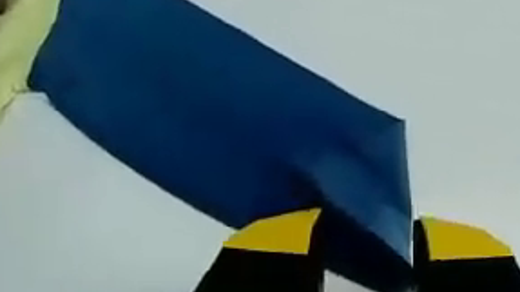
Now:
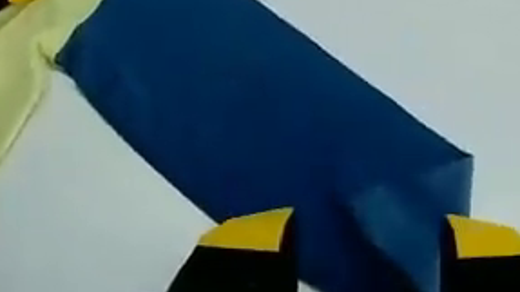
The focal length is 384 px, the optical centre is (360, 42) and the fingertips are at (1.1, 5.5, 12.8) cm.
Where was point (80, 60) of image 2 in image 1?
[39, 76]
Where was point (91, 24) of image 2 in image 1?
[47, 43]
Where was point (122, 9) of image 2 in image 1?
[73, 28]
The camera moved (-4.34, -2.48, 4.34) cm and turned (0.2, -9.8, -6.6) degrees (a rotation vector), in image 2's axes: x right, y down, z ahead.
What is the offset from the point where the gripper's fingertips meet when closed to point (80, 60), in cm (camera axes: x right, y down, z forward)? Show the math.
Same point in image 1: (39, 76)
Lens distortion: too large to triangulate
Depth ≈ 19.4 cm
Right of the camera ≈ -17.6 cm
Down from the camera ≈ 1.1 cm
From the fingertips = (right, down, depth) - fingertips = (-17.6, 1.1, 19.4) - (1.1, 5.5, 12.8) = (-18.7, -4.4, 6.6) cm
Between the fingers? no
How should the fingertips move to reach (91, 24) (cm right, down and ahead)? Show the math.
Same point in image 1: (47, 43)
Lens distortion: too large to triangulate
Depth ≈ 21.6 cm
Right of the camera ≈ -18.5 cm
Down from the camera ≈ -1.3 cm
From the fingertips = (right, down, depth) - fingertips = (-18.5, -1.3, 21.6) - (1.1, 5.5, 12.8) = (-19.6, -6.8, 8.8) cm
Between the fingers? no
